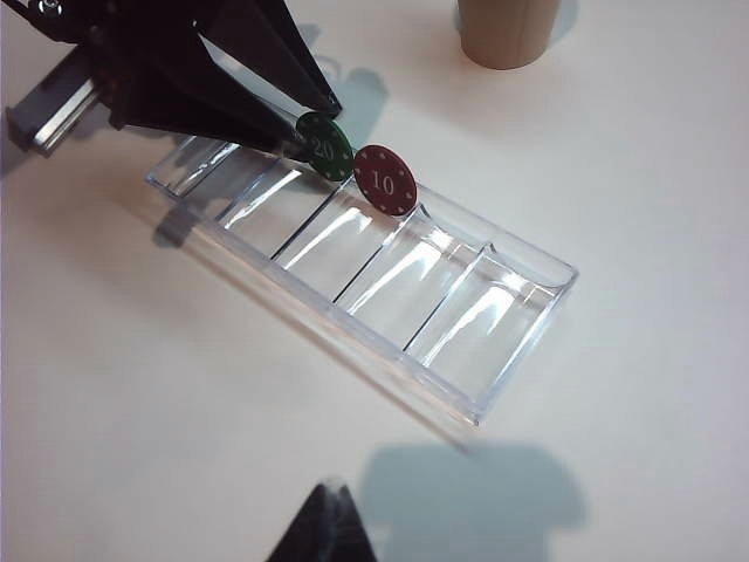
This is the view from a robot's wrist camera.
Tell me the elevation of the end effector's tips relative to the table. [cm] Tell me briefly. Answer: The tips are 12.9 cm up.
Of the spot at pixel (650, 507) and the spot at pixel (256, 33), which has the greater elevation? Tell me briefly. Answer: The spot at pixel (256, 33) is higher.
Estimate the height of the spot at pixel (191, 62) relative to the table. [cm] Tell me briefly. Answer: Its height is 9.4 cm.
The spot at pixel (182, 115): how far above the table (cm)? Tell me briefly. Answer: It's 6.6 cm up.
